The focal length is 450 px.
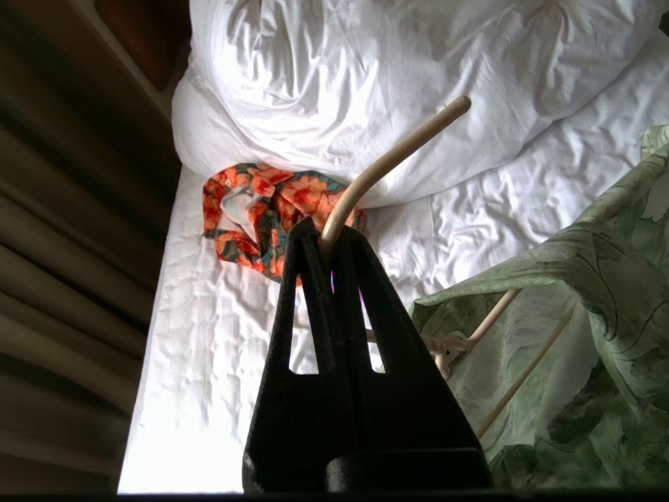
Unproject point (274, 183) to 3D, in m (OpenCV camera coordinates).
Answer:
(-0.130, -0.144, 0.942)

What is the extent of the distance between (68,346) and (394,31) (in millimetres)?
1315

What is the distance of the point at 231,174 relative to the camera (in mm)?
1027

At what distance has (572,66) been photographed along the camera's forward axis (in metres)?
0.809

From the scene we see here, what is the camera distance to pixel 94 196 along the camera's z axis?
1.664m

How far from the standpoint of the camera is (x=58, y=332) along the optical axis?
54.00 inches

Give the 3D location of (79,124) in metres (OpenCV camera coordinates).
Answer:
(-1.002, -0.498, 1.668)

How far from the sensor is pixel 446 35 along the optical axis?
786 mm

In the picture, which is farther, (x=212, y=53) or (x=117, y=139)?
(x=117, y=139)

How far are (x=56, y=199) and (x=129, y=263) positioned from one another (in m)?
0.359

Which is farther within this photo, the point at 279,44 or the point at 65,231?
the point at 65,231

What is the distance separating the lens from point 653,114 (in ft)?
2.627

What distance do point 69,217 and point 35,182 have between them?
16.3 centimetres

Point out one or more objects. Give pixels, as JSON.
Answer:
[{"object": "hanger", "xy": [385, 166]}]

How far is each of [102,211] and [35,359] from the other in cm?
61.8

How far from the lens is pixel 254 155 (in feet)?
3.322

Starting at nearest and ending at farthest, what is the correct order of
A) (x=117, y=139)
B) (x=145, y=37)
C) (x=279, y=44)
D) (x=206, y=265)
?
(x=279, y=44) < (x=206, y=265) < (x=145, y=37) < (x=117, y=139)

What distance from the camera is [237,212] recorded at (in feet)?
3.324
